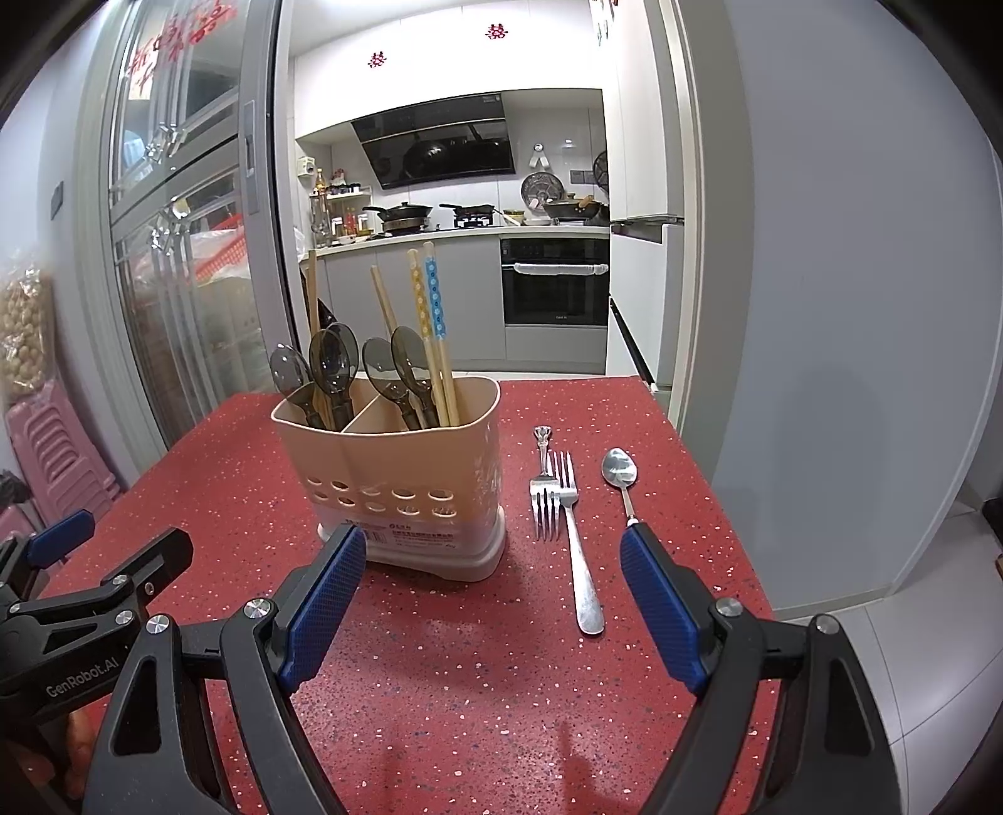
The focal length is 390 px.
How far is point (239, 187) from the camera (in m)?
0.476
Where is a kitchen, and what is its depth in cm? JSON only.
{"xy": [452, 207], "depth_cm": 186.1}
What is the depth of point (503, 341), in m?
2.013
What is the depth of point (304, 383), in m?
0.271
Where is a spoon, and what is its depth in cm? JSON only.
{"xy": [621, 477], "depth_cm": 35.1}
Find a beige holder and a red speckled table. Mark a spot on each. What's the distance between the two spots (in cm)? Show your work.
Beige holder: at (402, 477), depth ≈ 22.9 cm
Red speckled table: at (439, 659), depth ≈ 21.4 cm
Gap in the image plane ≈ 12.0 cm
Depth gap = 22.9 − 21.4 = 1.5 cm
Straight-line distance = √(gap in the image plane² + depth gap²) = √(12.0² + 1.5²) = 12.1 cm
